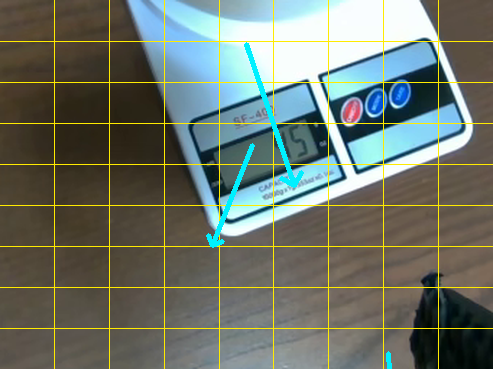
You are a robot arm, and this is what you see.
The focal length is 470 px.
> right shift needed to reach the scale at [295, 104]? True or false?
True.
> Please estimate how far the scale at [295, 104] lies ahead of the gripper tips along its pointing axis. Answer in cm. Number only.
15.8
